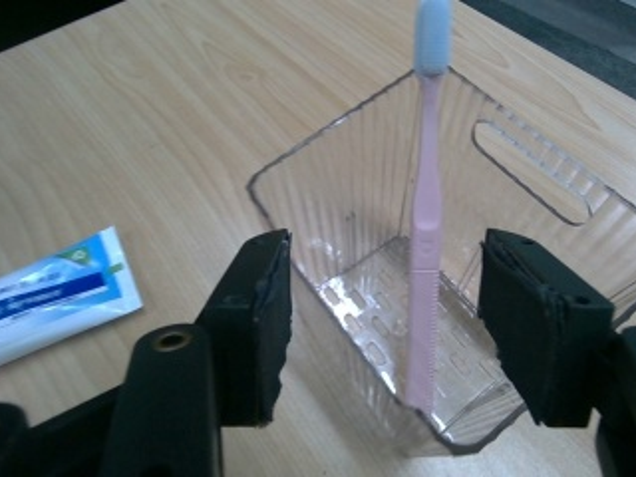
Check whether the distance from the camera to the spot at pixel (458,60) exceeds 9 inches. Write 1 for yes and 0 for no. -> 1
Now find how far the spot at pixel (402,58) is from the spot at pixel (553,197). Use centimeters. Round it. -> 23
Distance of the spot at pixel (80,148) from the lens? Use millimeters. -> 315
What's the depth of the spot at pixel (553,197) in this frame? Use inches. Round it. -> 6
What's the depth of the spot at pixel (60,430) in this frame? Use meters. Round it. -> 0.06
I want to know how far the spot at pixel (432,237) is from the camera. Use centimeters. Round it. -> 17
